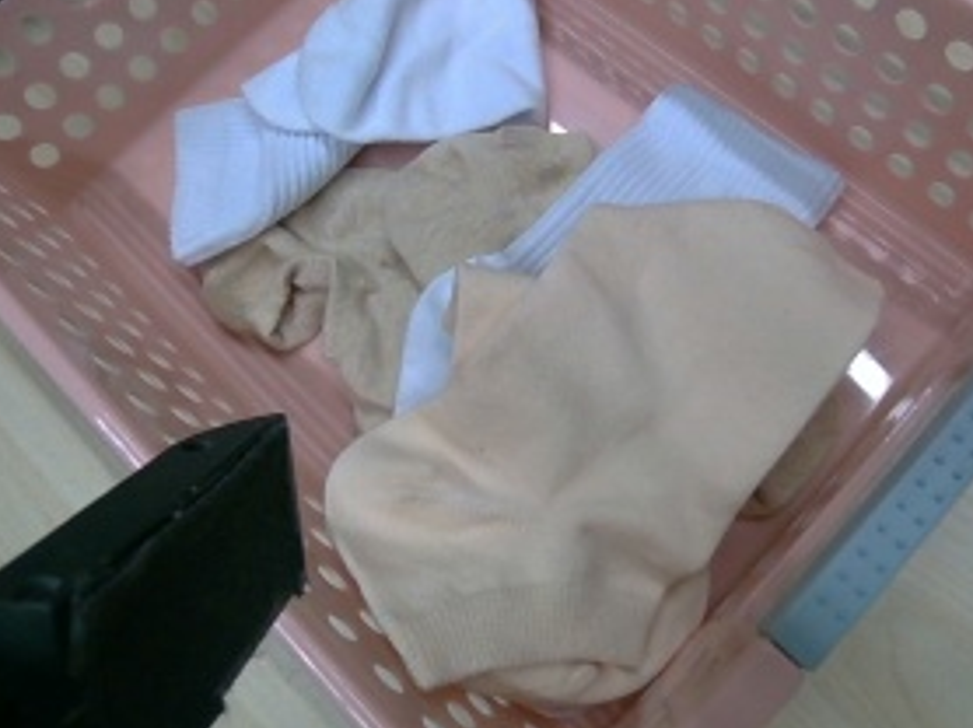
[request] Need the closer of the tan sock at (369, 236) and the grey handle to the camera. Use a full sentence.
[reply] Between the tan sock at (369, 236) and the grey handle, the one closer to the camera is the grey handle.
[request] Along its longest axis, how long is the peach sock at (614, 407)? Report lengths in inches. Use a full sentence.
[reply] Based on the photo, the length of the peach sock at (614, 407) is estimated at 5.8 inches.
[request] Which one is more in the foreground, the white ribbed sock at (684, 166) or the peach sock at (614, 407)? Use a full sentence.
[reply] Between the white ribbed sock at (684, 166) and the peach sock at (614, 407), the one more in the foreground is the peach sock.
